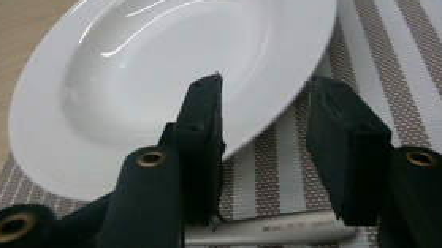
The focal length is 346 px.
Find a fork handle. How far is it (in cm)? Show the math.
Pixel: (273, 230)
Edges: (271, 217), (272, 243)
Span in the image = sqrt((272 - 271)**2 + (243 - 217)**2) = 26 px
True span ~ 1.1 cm
Depth = focal length * true span / span in the image = 346 * 1.1 / 26 = 14.6 cm
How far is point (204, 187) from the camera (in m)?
0.075
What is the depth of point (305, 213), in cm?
14.3
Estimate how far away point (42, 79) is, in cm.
22.9
